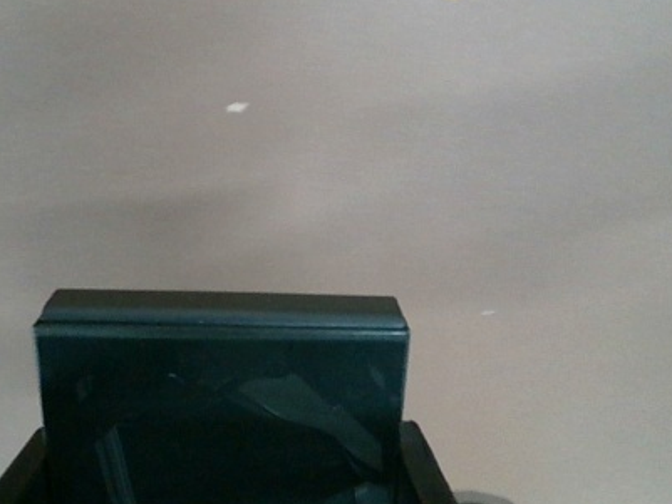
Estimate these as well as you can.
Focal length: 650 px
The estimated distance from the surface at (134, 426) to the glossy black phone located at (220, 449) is 0.018 m.
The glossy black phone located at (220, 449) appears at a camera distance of 0.136 m.
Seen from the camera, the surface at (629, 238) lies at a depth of 0.279 m.
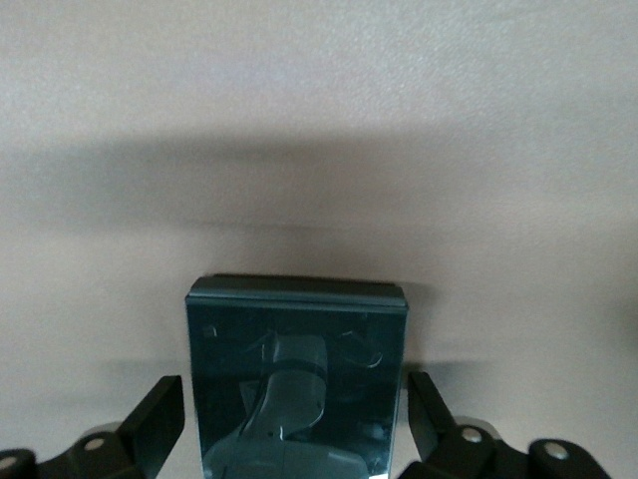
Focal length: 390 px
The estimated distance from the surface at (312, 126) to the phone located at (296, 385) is 0.085 m.
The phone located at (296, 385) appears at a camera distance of 0.129 m.
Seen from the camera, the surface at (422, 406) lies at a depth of 0.126 m.
